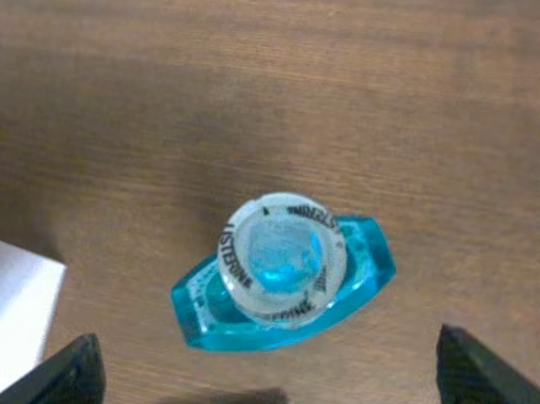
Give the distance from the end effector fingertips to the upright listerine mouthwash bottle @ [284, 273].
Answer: About 24 millimetres from the upright listerine mouthwash bottle @ [284, 273].
